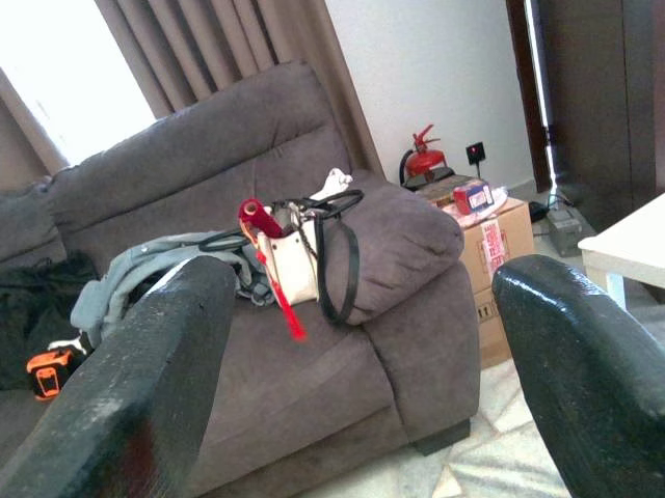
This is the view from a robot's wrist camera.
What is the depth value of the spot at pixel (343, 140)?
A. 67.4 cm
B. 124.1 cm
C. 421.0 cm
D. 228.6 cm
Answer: B
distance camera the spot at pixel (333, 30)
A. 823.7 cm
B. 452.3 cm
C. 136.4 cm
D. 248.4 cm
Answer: C
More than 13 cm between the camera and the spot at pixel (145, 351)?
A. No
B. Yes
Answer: A
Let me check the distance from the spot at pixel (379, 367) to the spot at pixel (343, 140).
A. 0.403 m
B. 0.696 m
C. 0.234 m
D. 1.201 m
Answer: B
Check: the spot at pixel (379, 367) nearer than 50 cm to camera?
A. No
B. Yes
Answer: A
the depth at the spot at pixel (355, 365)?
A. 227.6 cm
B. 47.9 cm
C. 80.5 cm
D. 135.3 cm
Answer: C
